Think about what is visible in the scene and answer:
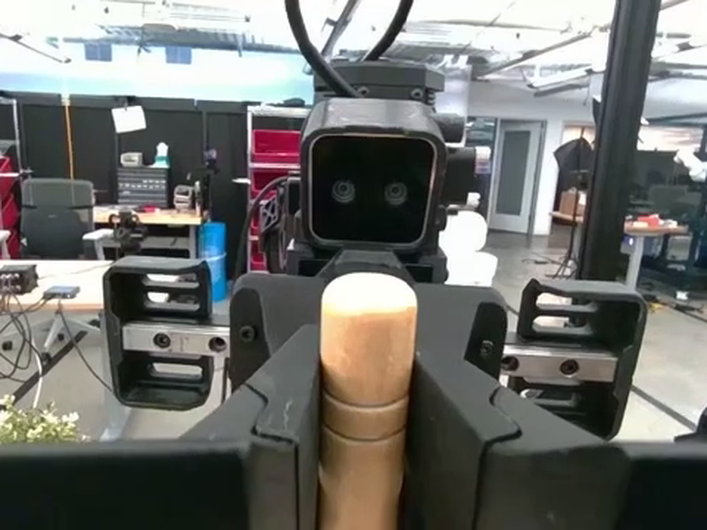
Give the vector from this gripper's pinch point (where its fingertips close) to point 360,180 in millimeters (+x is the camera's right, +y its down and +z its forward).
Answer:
(1, -50, 59)

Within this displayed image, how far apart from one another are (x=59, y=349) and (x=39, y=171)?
2.22 meters

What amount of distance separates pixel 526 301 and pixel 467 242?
12.956 ft

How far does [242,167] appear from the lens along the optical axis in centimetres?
452.8

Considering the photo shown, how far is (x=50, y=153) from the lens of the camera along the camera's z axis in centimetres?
429.4

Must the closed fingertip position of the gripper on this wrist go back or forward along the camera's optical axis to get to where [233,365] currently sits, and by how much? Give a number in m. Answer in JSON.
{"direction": "forward", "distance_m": 0.034}

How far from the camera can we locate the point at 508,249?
17.858ft

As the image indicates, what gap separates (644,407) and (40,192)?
405.4 centimetres

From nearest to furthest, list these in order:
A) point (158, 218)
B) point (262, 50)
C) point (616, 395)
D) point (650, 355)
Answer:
point (616, 395) < point (650, 355) < point (158, 218) < point (262, 50)

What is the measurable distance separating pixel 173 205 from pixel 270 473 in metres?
4.74

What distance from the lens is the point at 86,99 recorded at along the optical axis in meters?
4.32

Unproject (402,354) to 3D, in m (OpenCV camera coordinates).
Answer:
(0.008, 0.016, 0.084)

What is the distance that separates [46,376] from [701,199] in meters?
5.99

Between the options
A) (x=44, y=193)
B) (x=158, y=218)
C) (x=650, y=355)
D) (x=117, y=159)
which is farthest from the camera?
(x=117, y=159)

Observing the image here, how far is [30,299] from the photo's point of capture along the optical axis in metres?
1.70

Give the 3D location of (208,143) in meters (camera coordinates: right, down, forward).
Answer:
(-1.396, -1.166, 4.486)

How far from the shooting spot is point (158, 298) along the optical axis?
0.557ft

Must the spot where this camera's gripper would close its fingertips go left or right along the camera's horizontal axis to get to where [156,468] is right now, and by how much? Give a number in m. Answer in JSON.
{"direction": "left", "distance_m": 0.016}

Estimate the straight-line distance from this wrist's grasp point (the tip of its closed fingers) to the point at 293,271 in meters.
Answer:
0.07

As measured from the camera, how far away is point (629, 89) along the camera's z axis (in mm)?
544

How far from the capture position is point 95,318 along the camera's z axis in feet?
10.82

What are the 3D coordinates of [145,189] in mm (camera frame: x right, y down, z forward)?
(-1992, -724, 4407)

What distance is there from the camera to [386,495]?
0.09 metres

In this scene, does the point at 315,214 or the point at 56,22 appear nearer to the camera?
the point at 315,214

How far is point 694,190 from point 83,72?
20.585 feet

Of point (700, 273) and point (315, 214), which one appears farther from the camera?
point (700, 273)

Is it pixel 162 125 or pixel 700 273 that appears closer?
pixel 162 125
